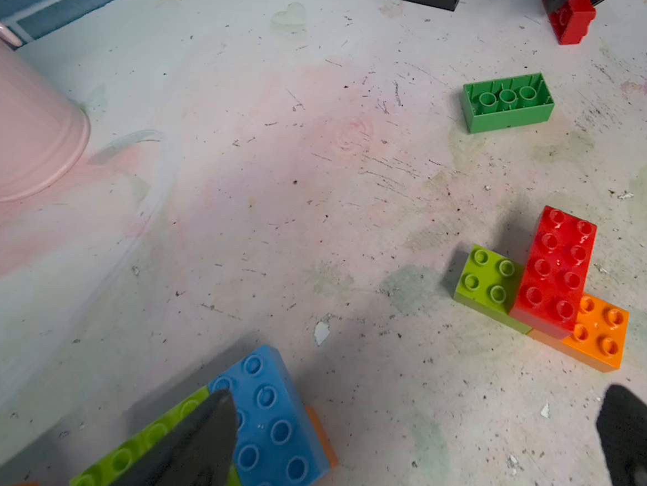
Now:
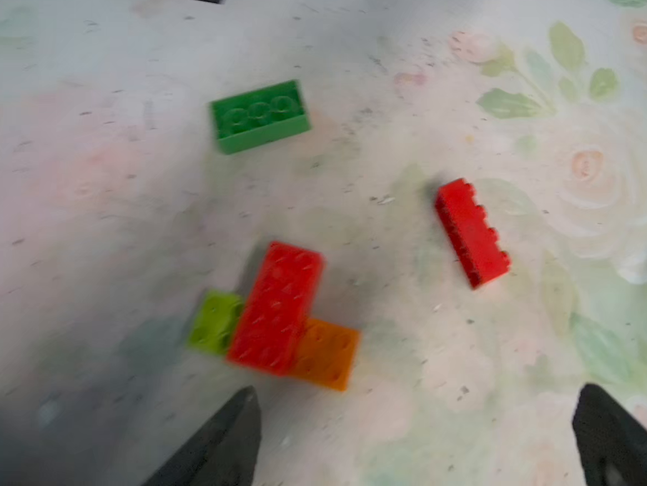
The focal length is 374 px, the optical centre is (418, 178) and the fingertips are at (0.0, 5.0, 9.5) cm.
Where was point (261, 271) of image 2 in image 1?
[539, 231]
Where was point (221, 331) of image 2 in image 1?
[491, 284]
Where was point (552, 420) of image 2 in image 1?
out of view
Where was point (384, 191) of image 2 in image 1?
[622, 186]
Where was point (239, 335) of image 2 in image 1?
[528, 286]
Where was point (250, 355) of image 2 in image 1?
[544, 306]
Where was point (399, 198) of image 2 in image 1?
[638, 195]
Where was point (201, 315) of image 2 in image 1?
[471, 266]
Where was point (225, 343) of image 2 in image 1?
[500, 296]
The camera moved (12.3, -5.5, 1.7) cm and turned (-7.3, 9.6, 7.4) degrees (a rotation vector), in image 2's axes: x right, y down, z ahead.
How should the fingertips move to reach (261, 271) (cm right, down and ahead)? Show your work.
Same point in image 1: (539, 231)
Lens distortion: small
Without the rotation = (539, 231) rotated by (7.3, -9.6, -7.4) degrees = (475, 171)
Disparity in x = 475 − 261 = 214 px
Pixels from centre = 475 − 418 = 57 px
Depth = (focal length × move right − pixels from centre × move ahead) ÷ disparity = (374 × 12.3 − 57 × 1.7) ÷ 214 = (4600.2 − 96.9) ÷ 214 = 4503.3 ÷ 214 = 21.0 cm
Right of the camera ≈ -8.7 cm
Down from the camera ≈ 4.8 cm
Offset = (right, down, depth) − fingertips = (-8.7, 4.8, 21.0) − (0.0, 5.0, 9.5) = (-8.7, -0.2, 11.5) cm
Between the fingers? no
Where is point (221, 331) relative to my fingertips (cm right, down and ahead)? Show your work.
Same point in image 1: (491, 284)
Lens distortion: small
Without the rotation = (491, 284) rotated by (7.3, -9.6, -7.4) degrees = (436, 227)
Disparity in x = 436 − 221 = 215 px
Pixels from centre = 436 − 418 = 18 px
Depth = (focal length × move right − pixels from centre × move ahead) ÷ disparity = (374 × 12.3 − 18 × 1.7) ÷ 215 = (4600.2 − 30.6) ÷ 215 = 4569.6 ÷ 215 = 21.3 cm
Right of the camera ≈ -11.2 cm
Down from the camera ≈ 8.0 cm
Offset = (right, down, depth) − fingertips = (-11.2, 8.0, 21.3) − (0.0, 5.0, 9.5) = (-11.2, 3.0, 11.8) cm
Between the fingers? no
